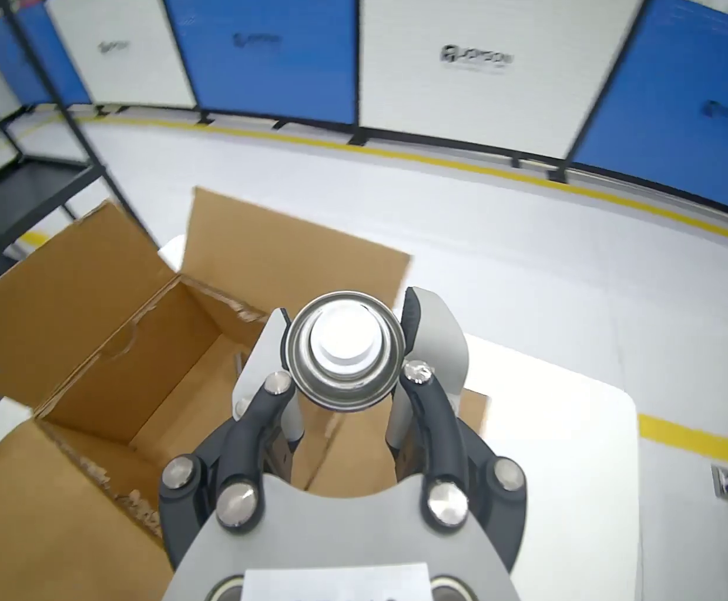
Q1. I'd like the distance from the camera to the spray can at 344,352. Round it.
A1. Approximately 4 inches.

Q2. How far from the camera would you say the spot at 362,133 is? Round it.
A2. Approximately 85 inches.

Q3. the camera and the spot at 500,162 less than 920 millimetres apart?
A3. No.

